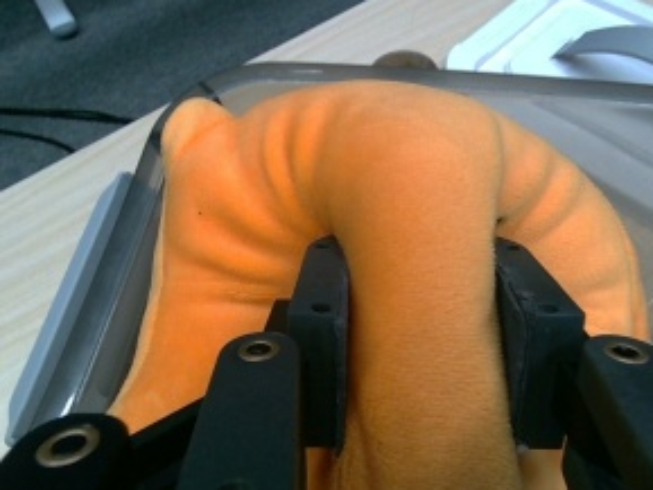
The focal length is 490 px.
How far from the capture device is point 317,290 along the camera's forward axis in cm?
8.4

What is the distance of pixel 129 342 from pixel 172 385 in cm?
2.3

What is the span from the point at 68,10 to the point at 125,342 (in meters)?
1.647

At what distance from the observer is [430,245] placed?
8.3 cm

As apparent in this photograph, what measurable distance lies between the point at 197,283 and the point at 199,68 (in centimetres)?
134.7

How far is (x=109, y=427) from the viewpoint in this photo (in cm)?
6.3

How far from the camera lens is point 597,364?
6.5 centimetres

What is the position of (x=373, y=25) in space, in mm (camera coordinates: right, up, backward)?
(38, 171, -381)

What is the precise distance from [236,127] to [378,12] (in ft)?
1.012

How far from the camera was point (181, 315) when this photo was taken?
0.118 m

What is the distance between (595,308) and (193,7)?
1.608 metres

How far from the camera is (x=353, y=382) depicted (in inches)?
3.28

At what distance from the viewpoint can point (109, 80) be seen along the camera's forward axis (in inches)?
52.99

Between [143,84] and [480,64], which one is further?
[143,84]

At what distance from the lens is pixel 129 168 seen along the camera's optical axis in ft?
1.084

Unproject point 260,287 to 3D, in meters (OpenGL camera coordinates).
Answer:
(-0.015, -0.010, -0.119)

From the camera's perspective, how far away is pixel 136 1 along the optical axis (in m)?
1.508

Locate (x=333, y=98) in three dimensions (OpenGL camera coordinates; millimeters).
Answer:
(2, 33, -112)

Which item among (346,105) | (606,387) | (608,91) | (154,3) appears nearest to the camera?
(606,387)

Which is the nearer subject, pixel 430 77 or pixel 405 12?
pixel 430 77

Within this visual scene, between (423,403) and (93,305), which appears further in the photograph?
(93,305)

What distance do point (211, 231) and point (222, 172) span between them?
1.4 centimetres

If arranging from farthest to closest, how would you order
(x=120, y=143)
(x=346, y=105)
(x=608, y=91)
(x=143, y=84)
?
1. (x=143, y=84)
2. (x=120, y=143)
3. (x=608, y=91)
4. (x=346, y=105)
